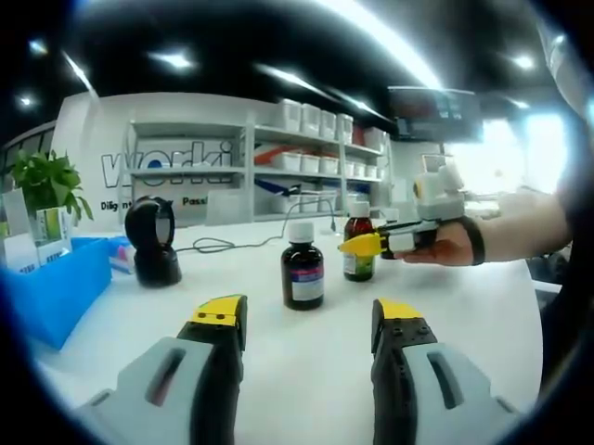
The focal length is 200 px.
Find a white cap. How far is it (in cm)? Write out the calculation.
Pixel: (300, 231)
Edge pixels: (289, 232), (313, 232)
Apparent span = 313 − 289 = 24 px
Physical span ≈ 2.8 cm
Depth = focal length × physical span / apparent span = 200 × 2.8 / 24 = 23.3 cm
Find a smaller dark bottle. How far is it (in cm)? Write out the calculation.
Pixel: (302, 260)
Edge pixels: (281, 266), (323, 266)
Apparent span = 323 − 281 = 42 px
Physical span ≈ 4.8 cm
Depth = focal length × physical span / apparent span = 200 × 4.8 / 42 = 22.9 cm
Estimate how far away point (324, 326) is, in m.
0.186
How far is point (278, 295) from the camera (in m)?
0.261
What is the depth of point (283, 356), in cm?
14.2
